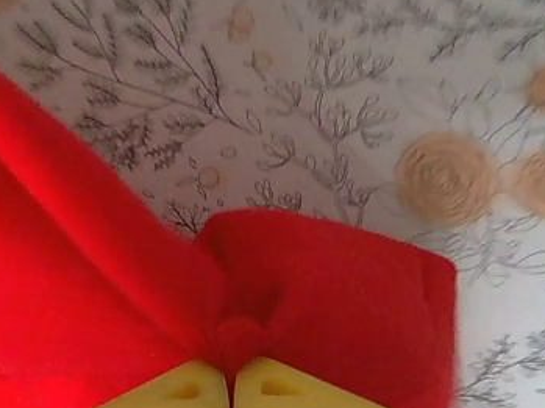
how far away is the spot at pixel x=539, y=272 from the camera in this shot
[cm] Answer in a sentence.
From the lens, the spot at pixel x=539, y=272 is about 25.0 centimetres away.
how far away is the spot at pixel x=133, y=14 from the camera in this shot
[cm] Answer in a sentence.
From the lens, the spot at pixel x=133, y=14 is about 26.4 centimetres away.
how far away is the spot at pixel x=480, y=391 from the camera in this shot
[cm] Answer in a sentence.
From the lens, the spot at pixel x=480, y=391 is about 25.2 centimetres away.
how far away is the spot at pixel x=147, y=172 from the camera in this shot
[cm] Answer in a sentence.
From the lens, the spot at pixel x=147, y=172 is about 26.4 centimetres away.
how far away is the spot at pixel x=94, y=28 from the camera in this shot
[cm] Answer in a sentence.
From the lens, the spot at pixel x=94, y=28 is about 26.5 centimetres away.
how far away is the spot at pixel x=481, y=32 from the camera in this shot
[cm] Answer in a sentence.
From the lens, the spot at pixel x=481, y=32 is about 25.1 centimetres away.
